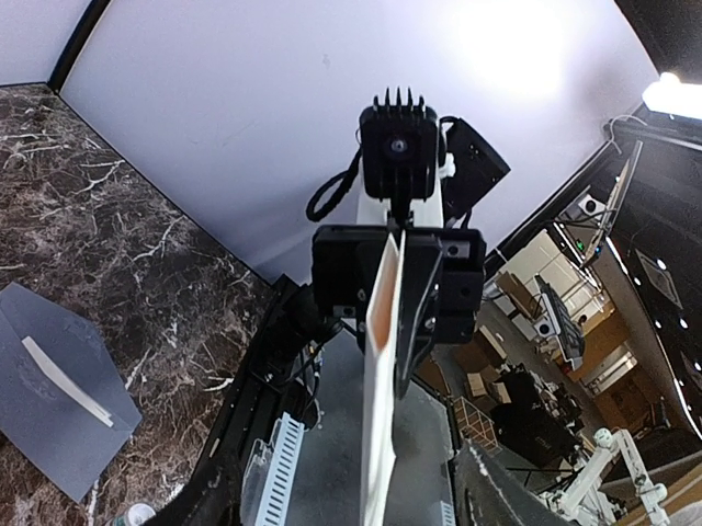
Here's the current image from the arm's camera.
Which one's further back, the surface at [47, 481] or the surface at [173, 86]? Answer in a sentence. That would be the surface at [173, 86].
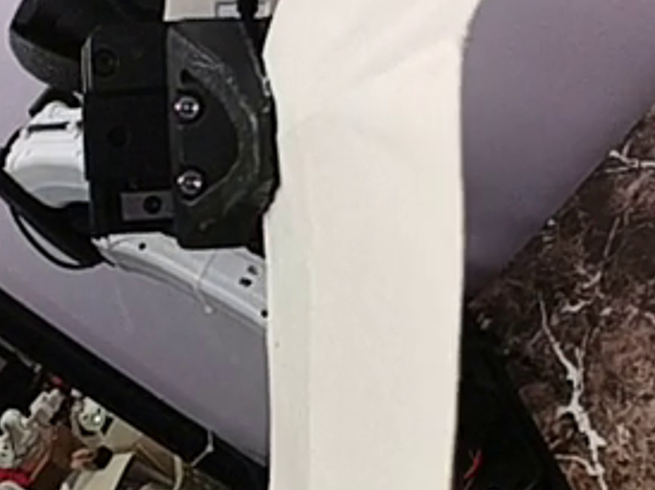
Which one's further back, the surface at [553, 474] or the surface at [543, 206]? Answer in a sentence. That would be the surface at [543, 206].
